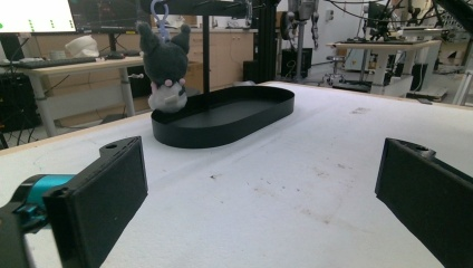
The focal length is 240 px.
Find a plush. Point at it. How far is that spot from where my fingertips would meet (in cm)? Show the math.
Where the fingertips would meet: pixel (257, 150), depth ≈ 11.4 cm
Plush: pixel (164, 53), depth ≈ 33.5 cm
Forward = object depth − fingertip depth = 33.5 − 11.4 = 22.1 cm
Right of the fingertips ≈ -11.0 cm
Down from the fingertips ≈ -12.0 cm
Total distance = √(forward² + right² + down²) = √(22.1² + (-11.0)² + (-12.0)²) = 27.4 cm
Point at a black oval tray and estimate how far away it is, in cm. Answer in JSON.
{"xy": [222, 114], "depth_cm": 45.5}
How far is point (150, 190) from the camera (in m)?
0.238
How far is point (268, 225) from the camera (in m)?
0.193
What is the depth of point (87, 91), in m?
1.709
